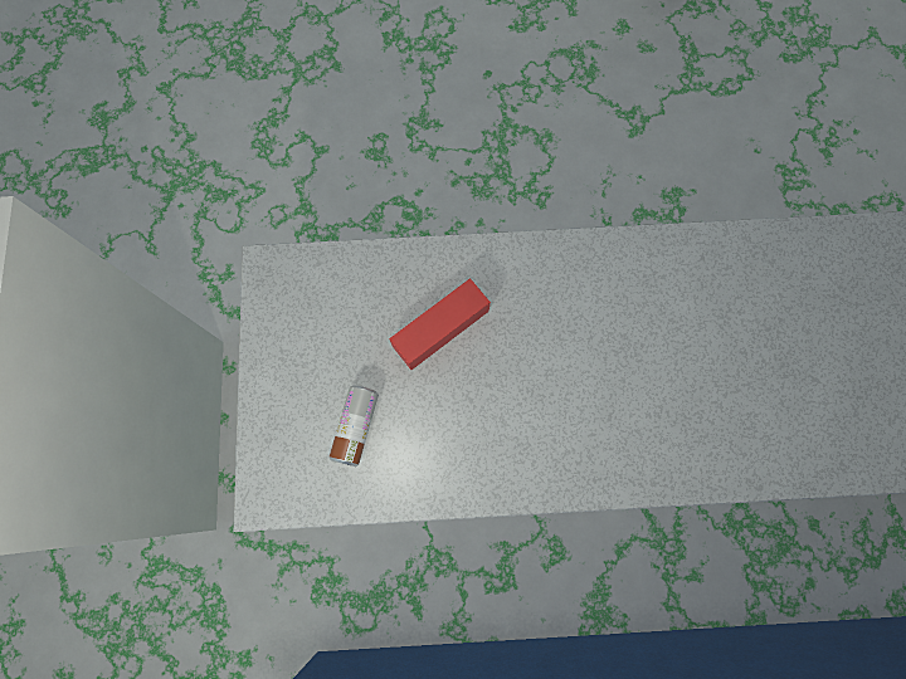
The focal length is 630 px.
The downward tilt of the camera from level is 75 degrees.
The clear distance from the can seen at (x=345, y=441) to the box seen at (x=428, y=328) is 7.3 cm.
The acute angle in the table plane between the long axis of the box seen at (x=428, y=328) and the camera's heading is 52 degrees.
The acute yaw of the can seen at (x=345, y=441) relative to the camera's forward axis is 14 degrees.
